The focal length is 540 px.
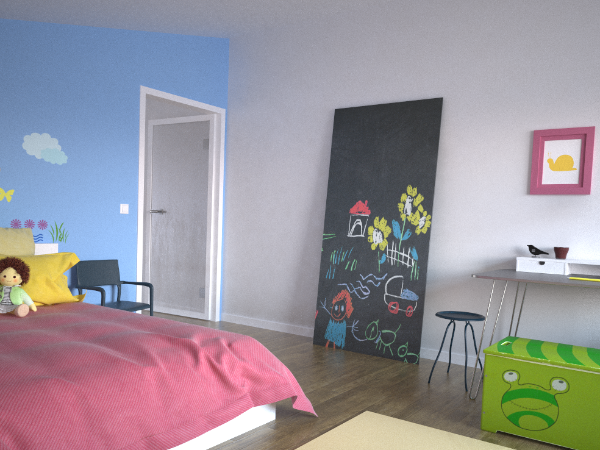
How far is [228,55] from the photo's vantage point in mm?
5469

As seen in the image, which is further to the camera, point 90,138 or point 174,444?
point 90,138

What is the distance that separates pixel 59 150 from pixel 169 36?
152cm

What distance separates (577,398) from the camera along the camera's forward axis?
2.46 meters

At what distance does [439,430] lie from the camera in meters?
2.66

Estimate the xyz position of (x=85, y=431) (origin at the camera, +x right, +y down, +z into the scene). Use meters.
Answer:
(-0.74, 0.72, 1.83)

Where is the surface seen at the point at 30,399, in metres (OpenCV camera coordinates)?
(-0.89, 0.58, 1.75)

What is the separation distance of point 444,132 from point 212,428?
2.90 m

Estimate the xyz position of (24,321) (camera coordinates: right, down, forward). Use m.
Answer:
(-1.42, 0.49, 2.74)

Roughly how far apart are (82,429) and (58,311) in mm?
1415

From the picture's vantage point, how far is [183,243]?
5622 millimetres

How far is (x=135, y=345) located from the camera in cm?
232

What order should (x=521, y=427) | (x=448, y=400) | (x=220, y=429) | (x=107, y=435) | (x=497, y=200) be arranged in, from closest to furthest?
(x=107, y=435), (x=220, y=429), (x=521, y=427), (x=448, y=400), (x=497, y=200)

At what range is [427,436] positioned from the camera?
8.48 ft

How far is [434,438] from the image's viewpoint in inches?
101

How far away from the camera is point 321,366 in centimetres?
384

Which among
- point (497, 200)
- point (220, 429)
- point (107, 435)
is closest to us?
point (107, 435)

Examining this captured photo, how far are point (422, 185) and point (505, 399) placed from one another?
1.91 metres

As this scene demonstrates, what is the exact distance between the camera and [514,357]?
2.62m

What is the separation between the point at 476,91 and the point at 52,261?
3.15 metres

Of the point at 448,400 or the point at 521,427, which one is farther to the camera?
the point at 448,400

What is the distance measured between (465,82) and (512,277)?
165 cm
